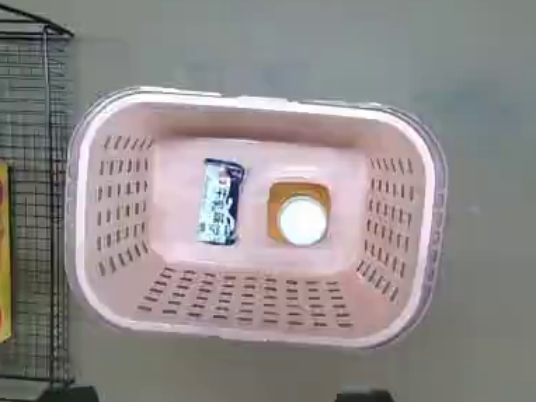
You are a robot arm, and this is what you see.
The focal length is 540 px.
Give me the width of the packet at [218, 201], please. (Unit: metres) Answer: 0.039 metres
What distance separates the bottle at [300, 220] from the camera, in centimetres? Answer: 43.6 centimetres
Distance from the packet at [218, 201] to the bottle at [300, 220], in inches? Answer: 6.4 inches
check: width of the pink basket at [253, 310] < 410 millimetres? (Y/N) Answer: Y
